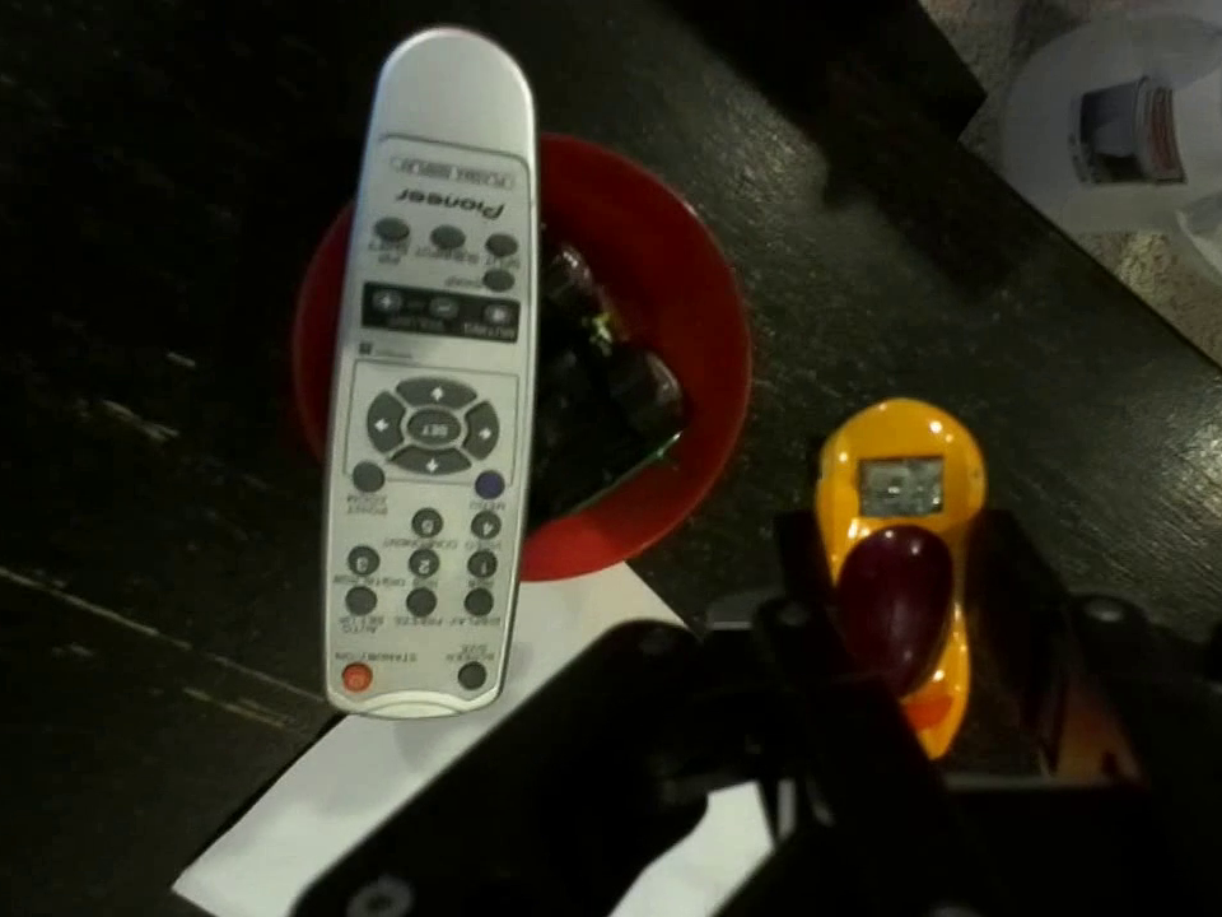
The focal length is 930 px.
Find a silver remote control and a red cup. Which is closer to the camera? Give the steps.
Silver remote control: pixel (438, 310), depth ≈ 21.5 cm
Red cup: pixel (614, 212), depth ≈ 25.9 cm
Depths: 21.5 < 25.9
Closer to the camera: silver remote control
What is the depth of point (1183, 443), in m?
0.386
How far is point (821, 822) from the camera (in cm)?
8.5
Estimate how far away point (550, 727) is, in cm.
10.3
